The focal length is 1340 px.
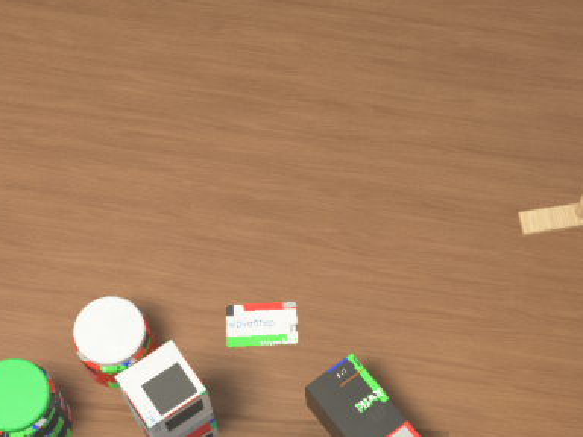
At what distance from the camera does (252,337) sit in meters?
1.633

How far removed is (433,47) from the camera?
179.2 cm

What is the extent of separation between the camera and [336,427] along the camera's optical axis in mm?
1515

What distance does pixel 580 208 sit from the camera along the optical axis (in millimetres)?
1655

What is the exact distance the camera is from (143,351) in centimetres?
154.8

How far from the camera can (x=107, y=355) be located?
1527 mm

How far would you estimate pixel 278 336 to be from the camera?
1.633m

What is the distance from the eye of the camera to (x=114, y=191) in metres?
1.716

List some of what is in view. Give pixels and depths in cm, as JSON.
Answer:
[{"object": "jar", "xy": [111, 339], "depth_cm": 153.5}]

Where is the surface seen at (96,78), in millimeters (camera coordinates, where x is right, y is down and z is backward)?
(-257, -185, -1783)
